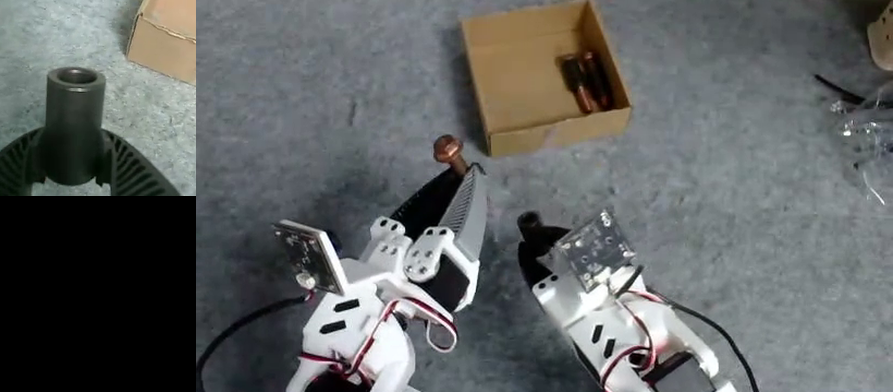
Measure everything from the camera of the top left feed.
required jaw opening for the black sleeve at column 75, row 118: 1.7 cm
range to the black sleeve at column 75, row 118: 9.6 cm
